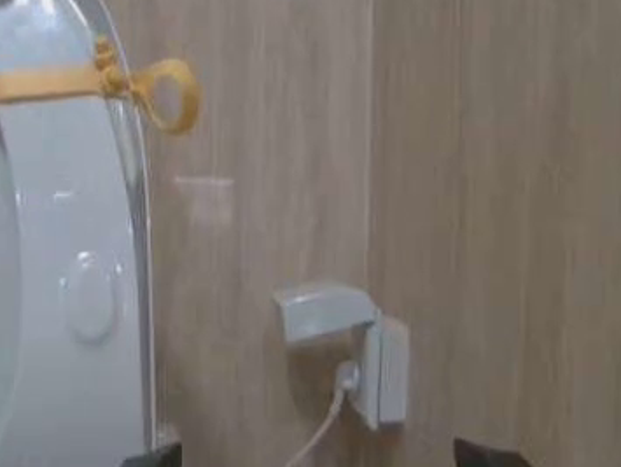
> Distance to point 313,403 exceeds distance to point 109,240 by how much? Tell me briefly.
Close to 37.8 centimetres.
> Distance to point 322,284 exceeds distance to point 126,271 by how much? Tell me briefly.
Close to 34.4 centimetres.
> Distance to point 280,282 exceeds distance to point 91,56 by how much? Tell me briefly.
Close to 33.9 centimetres.
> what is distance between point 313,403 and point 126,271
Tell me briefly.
Best guess: 43.2 centimetres.
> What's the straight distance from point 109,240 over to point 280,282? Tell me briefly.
Just about 40.5 centimetres.
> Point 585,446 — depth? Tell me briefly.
43.7 centimetres from the camera.
